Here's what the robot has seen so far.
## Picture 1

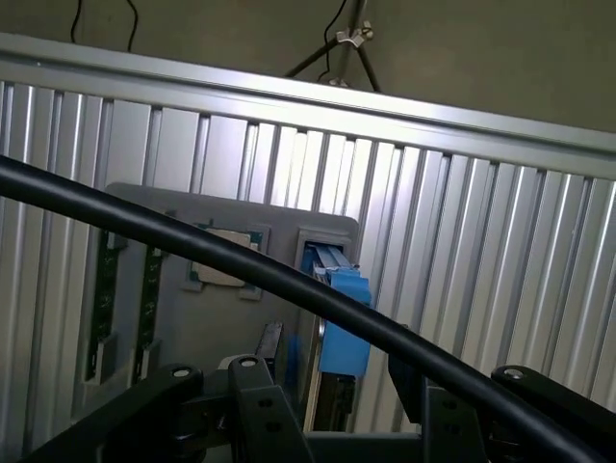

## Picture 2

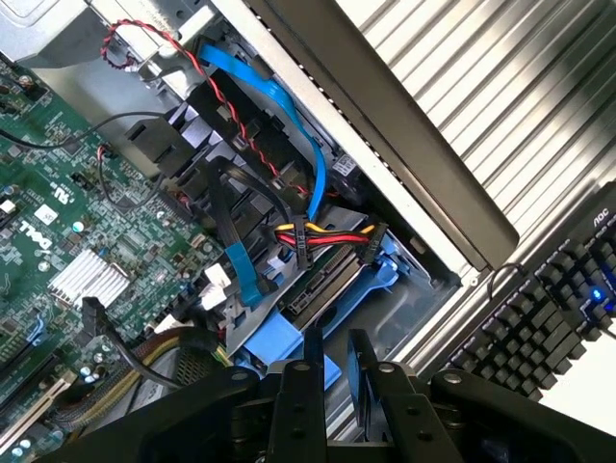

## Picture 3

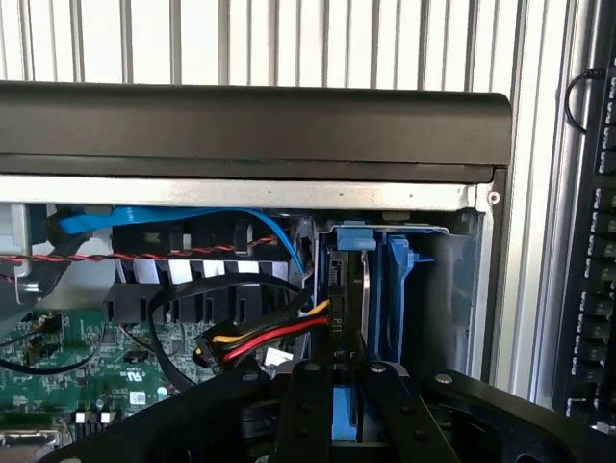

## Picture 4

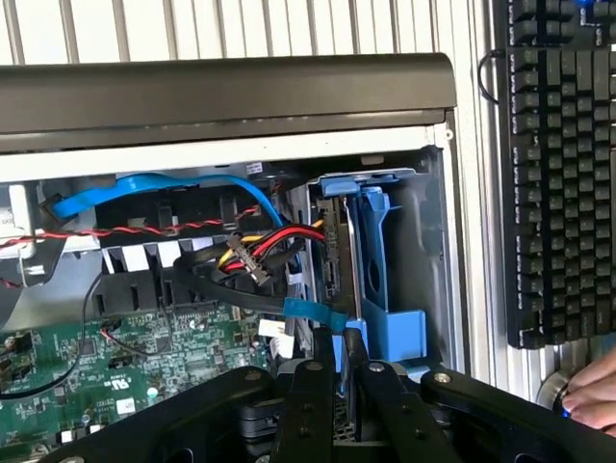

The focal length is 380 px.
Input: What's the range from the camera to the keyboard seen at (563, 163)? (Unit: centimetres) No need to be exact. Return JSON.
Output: {"answer_cm": 36}
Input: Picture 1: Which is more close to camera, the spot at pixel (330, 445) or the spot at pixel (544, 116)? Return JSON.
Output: {"answer": "spot at pixel (330, 445)"}
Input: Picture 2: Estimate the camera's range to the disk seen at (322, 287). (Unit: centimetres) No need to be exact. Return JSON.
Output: {"answer_cm": 22}
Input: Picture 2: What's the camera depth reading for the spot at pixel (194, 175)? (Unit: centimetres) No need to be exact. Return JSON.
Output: {"answer_cm": 25}
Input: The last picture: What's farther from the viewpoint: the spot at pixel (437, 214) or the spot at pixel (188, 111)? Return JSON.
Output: {"answer": "spot at pixel (437, 214)"}
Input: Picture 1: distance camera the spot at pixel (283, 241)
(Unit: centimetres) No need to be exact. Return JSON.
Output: {"answer_cm": 30}
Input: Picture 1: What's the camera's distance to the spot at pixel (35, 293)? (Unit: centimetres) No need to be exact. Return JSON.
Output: {"answer_cm": 32}
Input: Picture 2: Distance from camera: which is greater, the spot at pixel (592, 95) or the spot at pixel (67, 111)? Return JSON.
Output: {"answer": "spot at pixel (592, 95)"}
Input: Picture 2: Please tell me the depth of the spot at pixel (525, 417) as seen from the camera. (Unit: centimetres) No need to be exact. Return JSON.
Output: {"answer_cm": 9}
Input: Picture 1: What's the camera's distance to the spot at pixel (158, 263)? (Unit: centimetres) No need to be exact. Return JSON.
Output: {"answer_cm": 30}
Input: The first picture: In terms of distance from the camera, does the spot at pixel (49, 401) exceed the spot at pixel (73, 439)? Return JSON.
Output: {"answer": true}
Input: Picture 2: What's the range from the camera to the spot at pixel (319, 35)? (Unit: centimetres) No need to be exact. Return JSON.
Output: {"answer_cm": 18}
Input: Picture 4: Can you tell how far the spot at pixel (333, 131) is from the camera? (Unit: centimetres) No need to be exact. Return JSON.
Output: {"answer_cm": 18}
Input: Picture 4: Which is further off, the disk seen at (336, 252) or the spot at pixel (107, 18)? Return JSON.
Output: {"answer": "spot at pixel (107, 18)"}
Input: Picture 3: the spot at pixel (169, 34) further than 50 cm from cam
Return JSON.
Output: {"answer": false}
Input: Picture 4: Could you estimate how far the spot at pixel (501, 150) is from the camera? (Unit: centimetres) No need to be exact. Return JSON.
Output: {"answer_cm": 38}
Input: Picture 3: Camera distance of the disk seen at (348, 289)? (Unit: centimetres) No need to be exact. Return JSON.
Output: {"answer_cm": 18}
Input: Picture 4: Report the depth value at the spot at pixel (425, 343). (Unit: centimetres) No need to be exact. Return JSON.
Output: {"answer_cm": 21}
